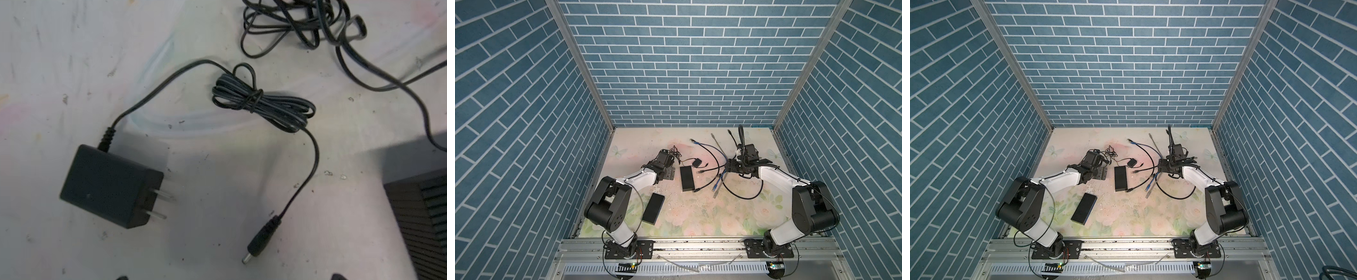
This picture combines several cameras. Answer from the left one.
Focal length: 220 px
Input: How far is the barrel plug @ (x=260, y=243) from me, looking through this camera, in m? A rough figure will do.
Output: 0.12 metres
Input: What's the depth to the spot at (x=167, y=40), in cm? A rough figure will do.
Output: 18 centimetres
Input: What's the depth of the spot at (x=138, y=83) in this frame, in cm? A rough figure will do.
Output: 17 centimetres
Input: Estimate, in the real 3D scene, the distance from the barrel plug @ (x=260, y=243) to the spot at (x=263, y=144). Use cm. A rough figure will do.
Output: 6 centimetres
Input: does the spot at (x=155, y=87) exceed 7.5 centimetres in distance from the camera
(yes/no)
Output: Yes
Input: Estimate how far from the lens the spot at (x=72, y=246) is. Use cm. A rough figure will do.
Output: 15 centimetres
